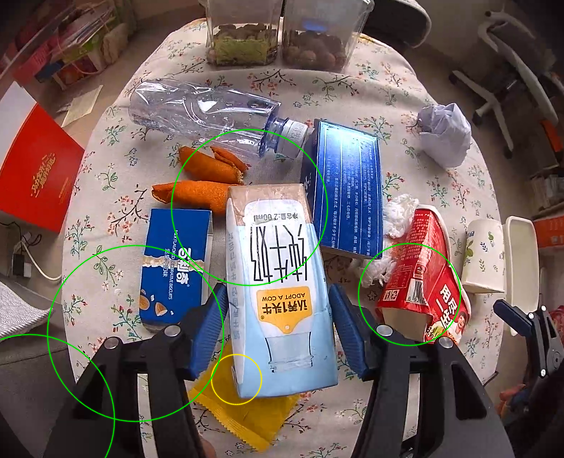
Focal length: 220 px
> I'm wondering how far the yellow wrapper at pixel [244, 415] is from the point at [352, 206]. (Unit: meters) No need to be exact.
0.17
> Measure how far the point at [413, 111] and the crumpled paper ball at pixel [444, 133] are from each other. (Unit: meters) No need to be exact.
0.09
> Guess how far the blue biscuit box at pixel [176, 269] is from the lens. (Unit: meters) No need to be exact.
0.15
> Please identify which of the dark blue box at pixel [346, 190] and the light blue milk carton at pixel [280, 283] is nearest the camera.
light blue milk carton
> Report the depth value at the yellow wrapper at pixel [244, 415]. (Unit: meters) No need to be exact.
0.11
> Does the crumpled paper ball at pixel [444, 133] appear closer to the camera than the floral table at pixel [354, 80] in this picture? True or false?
True.
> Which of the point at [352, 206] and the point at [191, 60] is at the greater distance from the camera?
point at [191, 60]
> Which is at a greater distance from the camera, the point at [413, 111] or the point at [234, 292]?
point at [413, 111]
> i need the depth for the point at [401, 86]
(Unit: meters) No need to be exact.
0.25
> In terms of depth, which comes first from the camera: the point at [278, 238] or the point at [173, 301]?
point at [278, 238]
